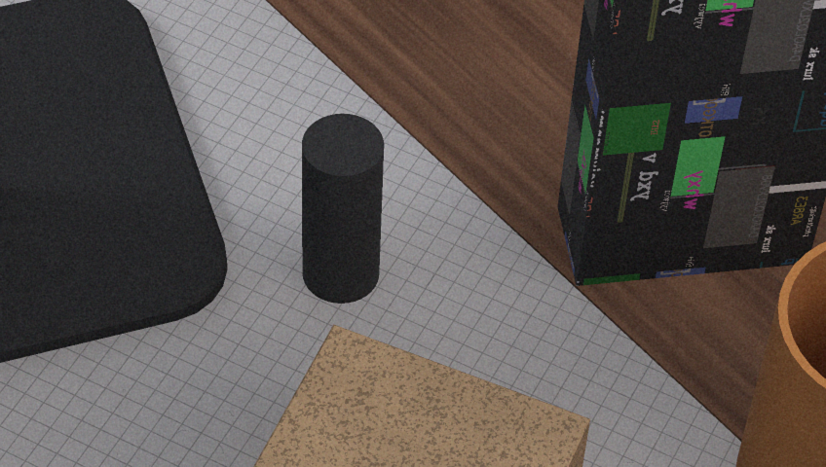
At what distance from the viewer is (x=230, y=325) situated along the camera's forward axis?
87.8 centimetres

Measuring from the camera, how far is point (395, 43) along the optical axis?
96.8 cm

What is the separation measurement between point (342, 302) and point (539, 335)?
0.244 feet

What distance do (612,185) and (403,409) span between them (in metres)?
0.118

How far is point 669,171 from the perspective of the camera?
846 mm

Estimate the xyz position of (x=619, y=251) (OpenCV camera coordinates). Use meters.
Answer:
(0.077, 0.007, 0.879)

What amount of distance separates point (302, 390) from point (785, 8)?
0.206m

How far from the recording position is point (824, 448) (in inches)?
30.21

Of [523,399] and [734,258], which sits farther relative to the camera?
[734,258]

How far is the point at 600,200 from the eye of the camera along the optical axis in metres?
0.853

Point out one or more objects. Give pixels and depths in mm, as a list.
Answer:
- cylinder (341, 207): 841 mm

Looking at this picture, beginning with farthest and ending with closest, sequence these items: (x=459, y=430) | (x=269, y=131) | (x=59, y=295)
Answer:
(x=269, y=131) > (x=59, y=295) > (x=459, y=430)

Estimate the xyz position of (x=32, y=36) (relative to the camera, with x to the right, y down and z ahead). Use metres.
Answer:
(-0.153, -0.079, 0.951)

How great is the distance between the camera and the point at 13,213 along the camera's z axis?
89.5cm

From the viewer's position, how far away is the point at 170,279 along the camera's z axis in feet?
2.879

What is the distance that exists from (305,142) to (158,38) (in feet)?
0.504

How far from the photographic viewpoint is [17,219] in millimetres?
893

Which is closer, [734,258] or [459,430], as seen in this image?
[459,430]
